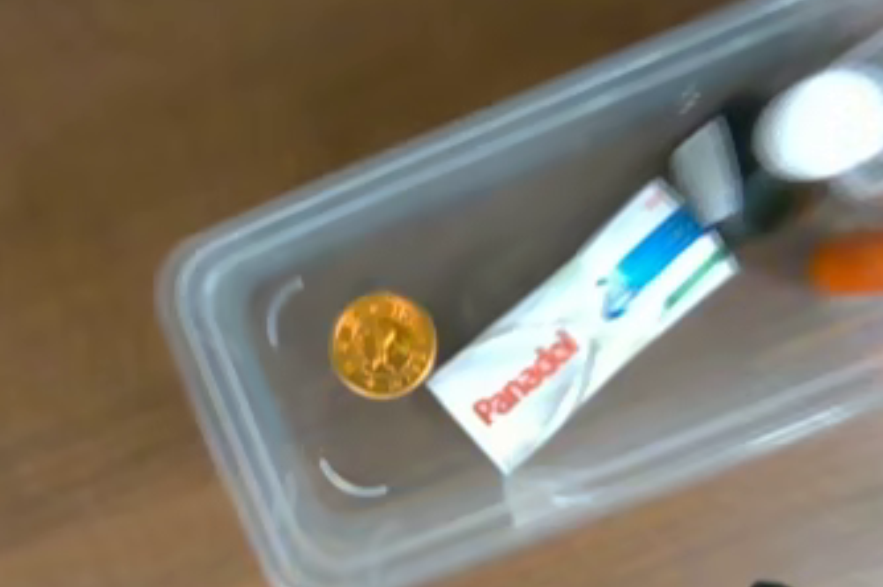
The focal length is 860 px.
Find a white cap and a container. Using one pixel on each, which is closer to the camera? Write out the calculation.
White cap: pixel (831, 120), depth ≈ 25.2 cm
Container: pixel (379, 503), depth ≈ 37.6 cm
Comparison: 25.2 < 37.6
Answer: white cap
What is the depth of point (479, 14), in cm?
37.6
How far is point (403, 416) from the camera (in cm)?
37.6
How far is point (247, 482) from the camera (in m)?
0.288
